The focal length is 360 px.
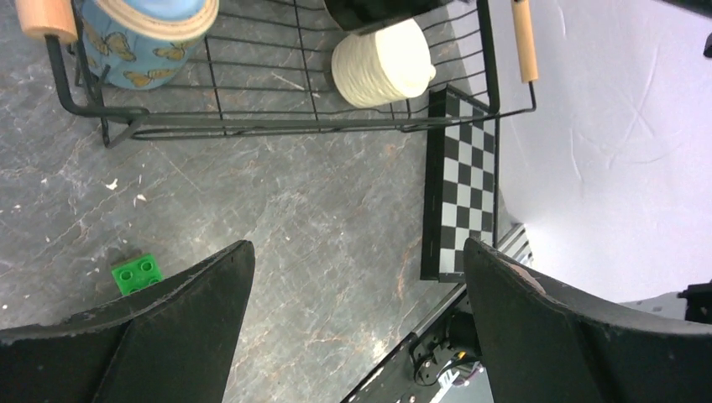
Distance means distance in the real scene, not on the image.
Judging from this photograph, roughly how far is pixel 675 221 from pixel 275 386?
659mm

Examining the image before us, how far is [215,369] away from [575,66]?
0.678 meters

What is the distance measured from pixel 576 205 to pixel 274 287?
58.2 centimetres

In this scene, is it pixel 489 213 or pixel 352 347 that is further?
pixel 489 213

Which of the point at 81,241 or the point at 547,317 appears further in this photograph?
the point at 81,241

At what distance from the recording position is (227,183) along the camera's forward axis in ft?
1.280

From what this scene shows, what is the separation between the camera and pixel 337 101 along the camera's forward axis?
48.3cm

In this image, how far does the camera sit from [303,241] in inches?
17.53

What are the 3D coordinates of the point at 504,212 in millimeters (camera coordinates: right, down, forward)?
(294, 21, 747)

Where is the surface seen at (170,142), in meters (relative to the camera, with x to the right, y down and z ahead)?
(-0.189, -0.060, 0.357)

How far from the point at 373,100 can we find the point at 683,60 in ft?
1.450

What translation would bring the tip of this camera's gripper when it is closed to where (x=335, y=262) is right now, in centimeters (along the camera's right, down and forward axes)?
(-3.2, 5.9, 32.4)

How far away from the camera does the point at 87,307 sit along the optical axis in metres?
0.309

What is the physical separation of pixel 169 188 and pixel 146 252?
0.064 meters

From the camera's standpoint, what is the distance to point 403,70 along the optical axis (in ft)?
1.345

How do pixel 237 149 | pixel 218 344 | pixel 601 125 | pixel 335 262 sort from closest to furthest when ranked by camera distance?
pixel 218 344
pixel 237 149
pixel 335 262
pixel 601 125

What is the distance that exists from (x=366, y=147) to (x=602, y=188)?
0.443 m

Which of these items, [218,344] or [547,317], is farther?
[218,344]

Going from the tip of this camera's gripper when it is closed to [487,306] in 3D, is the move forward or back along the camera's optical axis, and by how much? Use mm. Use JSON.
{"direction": "back", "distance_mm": 29}

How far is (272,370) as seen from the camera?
0.410 m

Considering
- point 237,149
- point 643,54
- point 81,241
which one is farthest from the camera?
point 643,54

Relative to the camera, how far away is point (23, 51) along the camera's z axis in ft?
0.956

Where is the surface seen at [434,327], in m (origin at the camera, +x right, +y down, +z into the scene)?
(0.115, 0.197, 0.575)

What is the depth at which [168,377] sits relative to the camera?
8.3 centimetres

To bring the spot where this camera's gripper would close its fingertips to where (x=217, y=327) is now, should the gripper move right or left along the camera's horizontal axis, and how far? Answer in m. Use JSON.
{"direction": "left", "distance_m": 0.042}

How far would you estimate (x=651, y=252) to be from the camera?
2.068 ft

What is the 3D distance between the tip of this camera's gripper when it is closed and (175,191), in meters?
0.278
